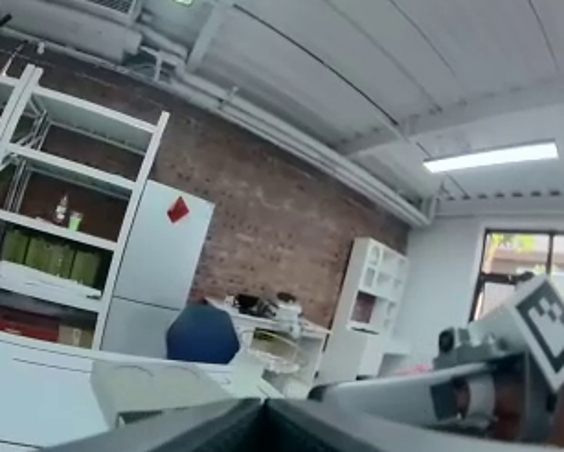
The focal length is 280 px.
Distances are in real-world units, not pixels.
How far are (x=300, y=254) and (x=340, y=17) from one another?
7.593ft

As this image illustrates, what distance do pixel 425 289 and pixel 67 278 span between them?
4.266 metres

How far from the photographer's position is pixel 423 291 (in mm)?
3787

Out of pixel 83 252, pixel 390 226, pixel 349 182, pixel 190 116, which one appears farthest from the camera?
pixel 390 226

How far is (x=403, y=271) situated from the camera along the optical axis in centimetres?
380.2

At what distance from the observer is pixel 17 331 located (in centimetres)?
130.9

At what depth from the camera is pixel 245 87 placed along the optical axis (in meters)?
2.713

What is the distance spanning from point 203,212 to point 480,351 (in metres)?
1.957

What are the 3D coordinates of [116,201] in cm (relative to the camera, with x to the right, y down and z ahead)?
(-140.6, -24.2, 214.2)

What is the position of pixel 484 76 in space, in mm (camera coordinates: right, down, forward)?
(1523, -1156, 1773)

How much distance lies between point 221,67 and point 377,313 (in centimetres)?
355.0

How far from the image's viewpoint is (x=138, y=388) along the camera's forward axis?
1.258ft

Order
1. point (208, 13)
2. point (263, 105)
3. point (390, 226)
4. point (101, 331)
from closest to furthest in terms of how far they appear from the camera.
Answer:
1. point (101, 331)
2. point (208, 13)
3. point (263, 105)
4. point (390, 226)

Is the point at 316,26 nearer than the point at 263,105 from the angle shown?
Yes

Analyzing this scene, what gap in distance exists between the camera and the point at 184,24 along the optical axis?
202.1 centimetres

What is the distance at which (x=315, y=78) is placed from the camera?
241.7 cm

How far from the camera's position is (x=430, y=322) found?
354.8 centimetres

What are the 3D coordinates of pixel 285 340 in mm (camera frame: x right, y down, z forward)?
(44, 1015, 2318)

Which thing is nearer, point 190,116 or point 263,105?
point 190,116

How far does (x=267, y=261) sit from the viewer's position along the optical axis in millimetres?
2949

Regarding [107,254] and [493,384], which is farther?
[107,254]

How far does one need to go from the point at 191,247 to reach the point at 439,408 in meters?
1.930

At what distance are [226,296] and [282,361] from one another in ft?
2.657
